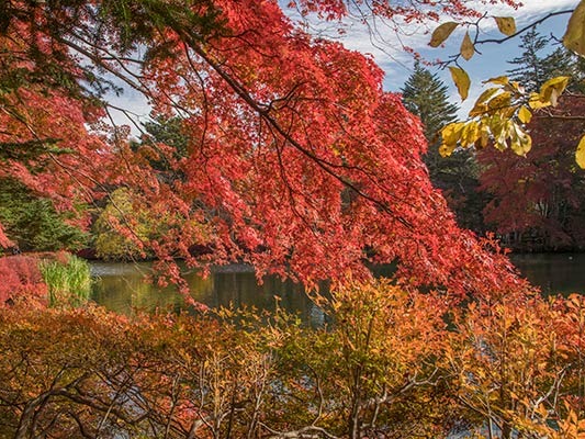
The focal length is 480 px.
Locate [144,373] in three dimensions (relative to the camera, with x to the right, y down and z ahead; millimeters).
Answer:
(-1017, 1058, 3302)

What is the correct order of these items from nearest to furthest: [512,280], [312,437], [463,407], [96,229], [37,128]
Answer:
1. [312,437]
2. [463,407]
3. [512,280]
4. [37,128]
5. [96,229]

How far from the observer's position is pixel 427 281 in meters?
3.28

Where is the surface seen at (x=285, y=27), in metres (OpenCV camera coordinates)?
(-0.04, -1.16, 2.92)

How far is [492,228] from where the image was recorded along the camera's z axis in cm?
2590

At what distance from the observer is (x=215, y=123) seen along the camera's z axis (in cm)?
391

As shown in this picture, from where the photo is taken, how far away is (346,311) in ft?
7.57

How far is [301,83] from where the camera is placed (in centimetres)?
298

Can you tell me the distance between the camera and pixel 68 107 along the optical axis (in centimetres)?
615

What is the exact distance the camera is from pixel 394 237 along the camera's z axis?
328 centimetres

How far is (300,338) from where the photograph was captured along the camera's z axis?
2829mm

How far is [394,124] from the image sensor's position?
3.32 metres

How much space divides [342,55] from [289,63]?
369 mm

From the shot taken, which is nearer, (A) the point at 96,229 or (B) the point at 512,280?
(B) the point at 512,280

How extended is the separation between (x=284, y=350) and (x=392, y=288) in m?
0.81

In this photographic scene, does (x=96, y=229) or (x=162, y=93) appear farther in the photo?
(x=96, y=229)

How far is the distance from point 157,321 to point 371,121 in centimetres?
209

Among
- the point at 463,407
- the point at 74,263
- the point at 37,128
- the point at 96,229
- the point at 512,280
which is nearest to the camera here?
the point at 463,407

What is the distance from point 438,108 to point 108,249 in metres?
21.7

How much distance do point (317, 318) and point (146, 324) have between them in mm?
7360

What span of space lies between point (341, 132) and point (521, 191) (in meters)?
22.3

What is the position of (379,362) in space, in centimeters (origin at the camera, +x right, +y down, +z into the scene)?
(40, 65, 222)
